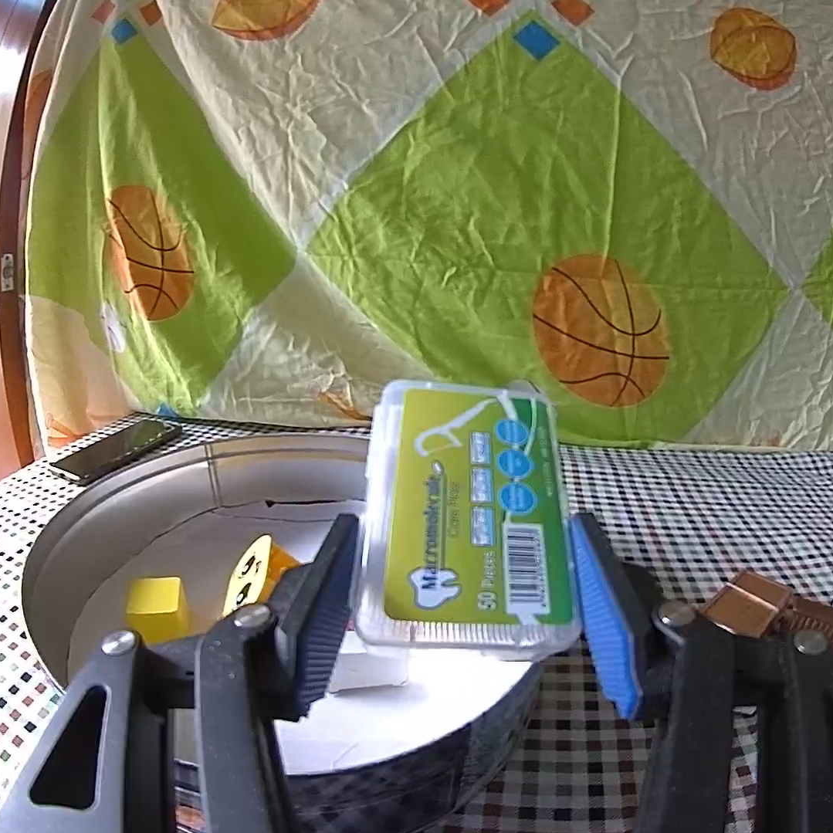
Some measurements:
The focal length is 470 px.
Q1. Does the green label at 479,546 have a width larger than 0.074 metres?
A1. nope

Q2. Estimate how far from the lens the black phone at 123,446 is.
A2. The camera sees the black phone at 123,446 at a depth of 0.406 metres.

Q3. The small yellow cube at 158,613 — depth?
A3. Looking through the camera, the small yellow cube at 158,613 is about 0.177 metres away.

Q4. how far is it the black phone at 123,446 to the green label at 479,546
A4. The segment joining the black phone at 123,446 and the green label at 479,546 has a length of 0.473 metres.

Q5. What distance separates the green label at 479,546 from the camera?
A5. From the lens, the green label at 479,546 is about 0.106 metres away.

